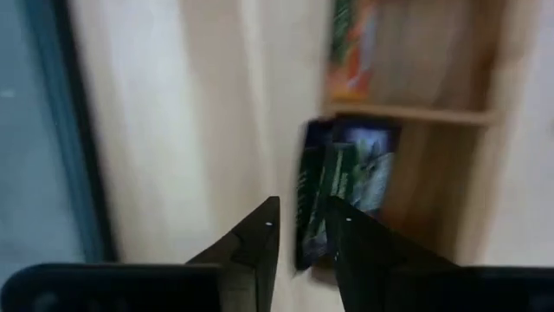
- Distance of the dark green sachet at (341,187) from the lens? Measure in mm.
- roughly 126 millimeters
- How far back from the lens is the point at (21,119)? Measure in mm.
- roughly 257 millimeters
- What's the distance to the point at (97,48) from the camera position? Measure in mm.
- roughly 229 millimeters
